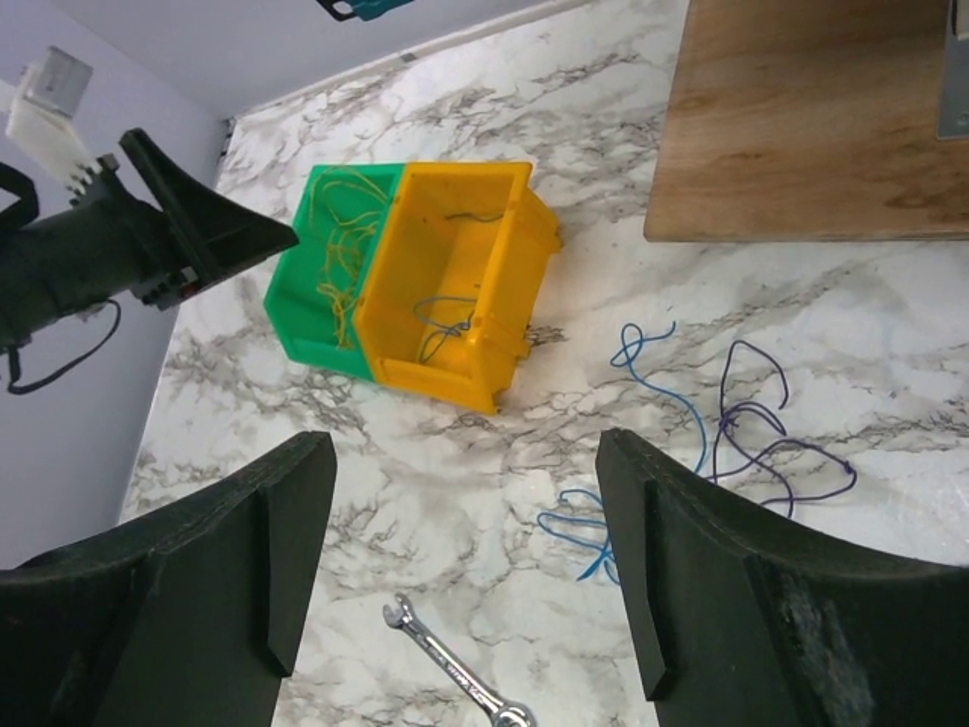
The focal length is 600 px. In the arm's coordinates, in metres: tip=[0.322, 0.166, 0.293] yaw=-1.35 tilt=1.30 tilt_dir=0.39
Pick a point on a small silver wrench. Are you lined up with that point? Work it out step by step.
Small silver wrench: pixel (486, 700)
Going straight down, the gripper lands at: (705, 536)
Offset right in the image ≈ -0.162 m
Offset up in the image ≈ -0.101 m
Image right, in the arm's axes = (cos(yaw), sin(yaw)) = (cos(-1.35), sin(-1.35)) = (0.219, -0.976)
Image up, in the arm's axes = (-sin(yaw), cos(yaw)) = (0.976, 0.219)
Move = offset right × image right + offset up × image up = -0.162 × (0.219, -0.976) + (-0.101) × (0.976, 0.219) = (-0.134, 0.136) m
New position = tip + move = (0.322, 0.166) + (-0.134, 0.136) = (0.188, 0.302) m
Length of the move = √((-0.134)² + 0.136²) = 0.191 m
Lined up (within 0.02 m)? 0.191 ≥ 0.02, so no
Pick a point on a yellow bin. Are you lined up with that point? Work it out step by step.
Yellow bin: pixel (445, 303)
Going straight down, the gripper lands at: (705, 536)
Offset right in the image ≈ -0.191 m
Offset up in the image ≈ 0.210 m
Image right, in the arm's axes = (cos(yaw), sin(yaw)) = (cos(-1.35), sin(-1.35)) = (0.219, -0.976)
Image up, in the arm's axes = (-sin(yaw), cos(yaw)) = (0.976, 0.219)
Move = offset right × image right + offset up × image up = -0.191 × (0.219, -0.976) + 0.210 × (0.976, 0.219) = (0.163, 0.232) m
New position = tip + move = (0.322, 0.166) + (0.163, 0.232) = (0.485, 0.398) m
Length of the move = √(0.163² + 0.232²) = 0.284 m
Lined up (within 0.02 m)? 0.284 ≥ 0.02, so no
